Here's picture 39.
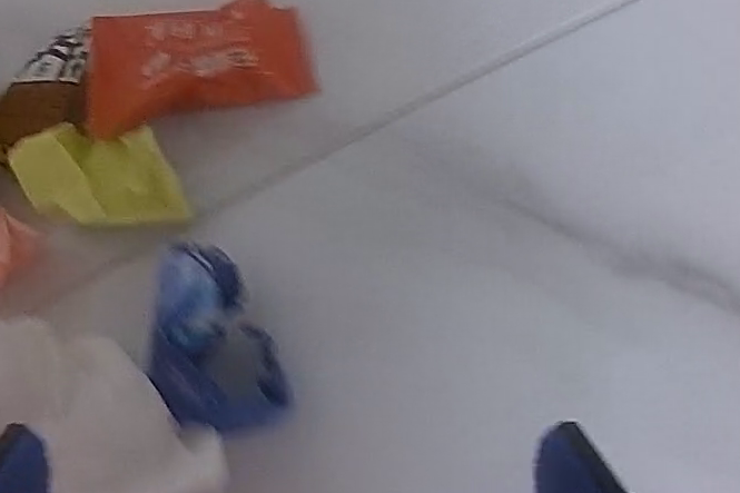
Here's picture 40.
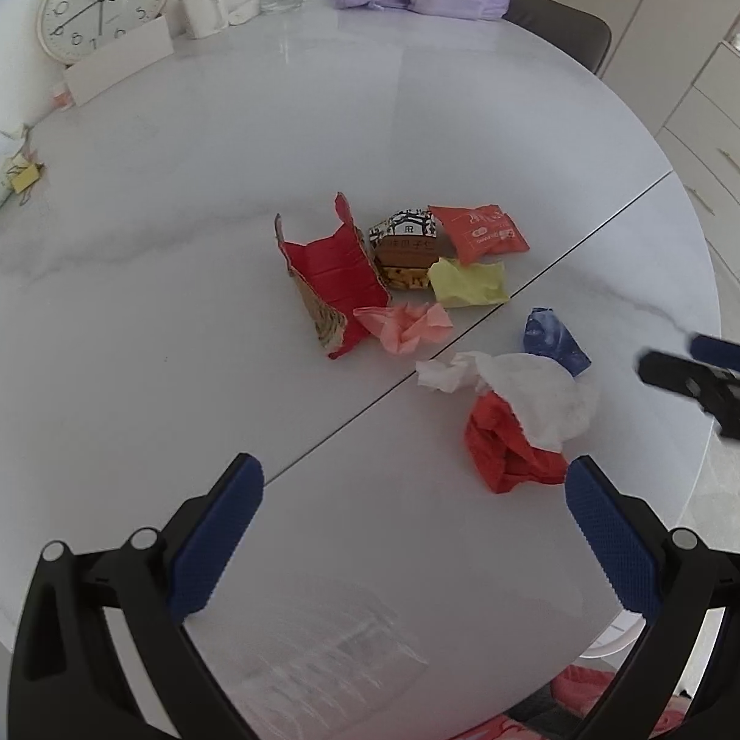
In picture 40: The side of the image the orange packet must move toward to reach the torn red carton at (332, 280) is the left.
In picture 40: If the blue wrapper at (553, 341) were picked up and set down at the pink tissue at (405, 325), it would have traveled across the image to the left.
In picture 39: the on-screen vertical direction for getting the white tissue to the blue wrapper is up
